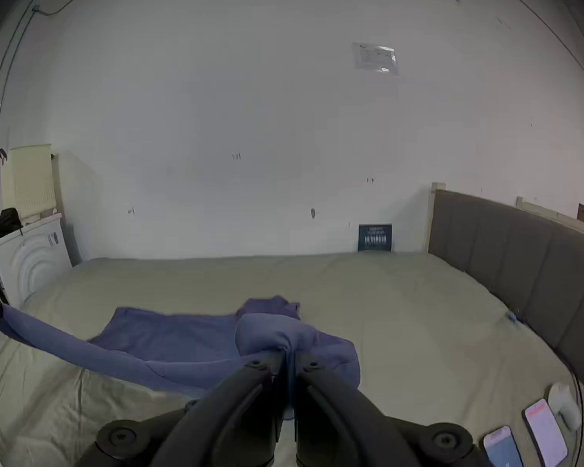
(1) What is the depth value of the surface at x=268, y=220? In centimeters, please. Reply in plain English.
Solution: The surface at x=268, y=220 appears at a camera distance of 102.3 centimeters.
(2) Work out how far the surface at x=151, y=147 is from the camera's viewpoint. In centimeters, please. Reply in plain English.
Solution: Seen from the camera, the surface at x=151, y=147 lies at a depth of 91.7 centimeters.
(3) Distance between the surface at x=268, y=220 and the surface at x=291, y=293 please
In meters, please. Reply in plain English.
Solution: Measured in 3D, the distance from the surface at x=268, y=220 to the surface at x=291, y=293 is 0.451 meters.
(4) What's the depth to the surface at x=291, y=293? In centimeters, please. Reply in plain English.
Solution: The surface at x=291, y=293 is at a depth of 66.0 centimeters.
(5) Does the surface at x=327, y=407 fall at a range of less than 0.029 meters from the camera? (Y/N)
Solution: N
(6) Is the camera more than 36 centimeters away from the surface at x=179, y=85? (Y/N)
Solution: Y
